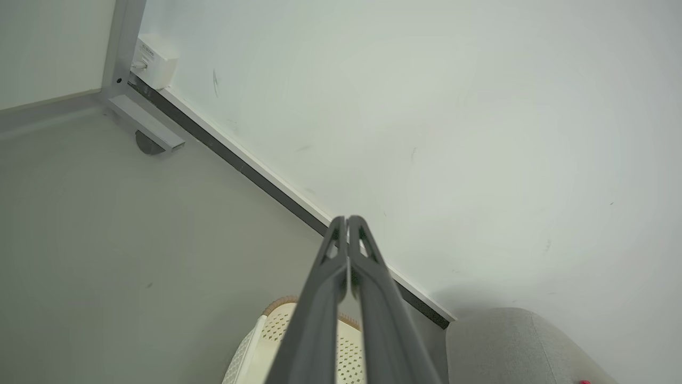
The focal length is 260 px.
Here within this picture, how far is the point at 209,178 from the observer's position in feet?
2.21

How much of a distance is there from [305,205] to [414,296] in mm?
471

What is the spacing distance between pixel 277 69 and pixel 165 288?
1.670ft

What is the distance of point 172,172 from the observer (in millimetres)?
617

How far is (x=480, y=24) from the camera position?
0.46 m

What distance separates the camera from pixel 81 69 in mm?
457

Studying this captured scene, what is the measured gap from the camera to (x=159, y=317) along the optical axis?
431mm

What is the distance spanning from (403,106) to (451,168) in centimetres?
18.7

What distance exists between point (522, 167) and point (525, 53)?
0.24 meters

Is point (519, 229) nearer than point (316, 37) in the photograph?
No

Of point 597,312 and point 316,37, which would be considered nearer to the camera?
point 316,37

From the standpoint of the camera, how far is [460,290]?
2.660 ft

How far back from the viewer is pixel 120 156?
21.93 inches

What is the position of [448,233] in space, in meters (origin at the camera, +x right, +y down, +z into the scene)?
(0.297, 0.083, 0.712)

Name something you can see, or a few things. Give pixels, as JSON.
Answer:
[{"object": "basket", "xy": [277, 336]}]

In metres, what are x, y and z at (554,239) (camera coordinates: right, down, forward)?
(0.547, 0.091, 0.647)

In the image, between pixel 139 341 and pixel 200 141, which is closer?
pixel 139 341

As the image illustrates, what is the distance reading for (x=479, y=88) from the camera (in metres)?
0.52
